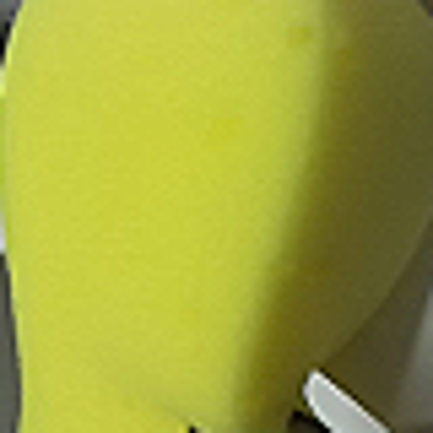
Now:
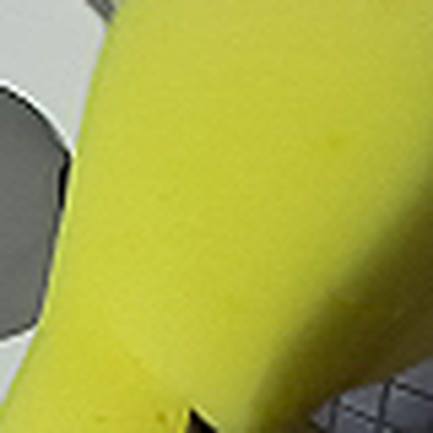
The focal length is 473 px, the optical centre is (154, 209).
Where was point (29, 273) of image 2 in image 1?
out of view
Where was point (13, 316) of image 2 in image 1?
out of view
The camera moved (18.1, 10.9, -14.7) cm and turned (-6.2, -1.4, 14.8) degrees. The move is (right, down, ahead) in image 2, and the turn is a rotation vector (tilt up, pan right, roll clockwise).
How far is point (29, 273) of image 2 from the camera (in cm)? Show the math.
In image 1: out of view, so can't triangulate
Estimated depth ≈ 49.6 cm
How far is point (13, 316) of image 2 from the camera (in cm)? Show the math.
In image 1: out of view, so can't triangulate
Estimated depth ≈ 47.1 cm
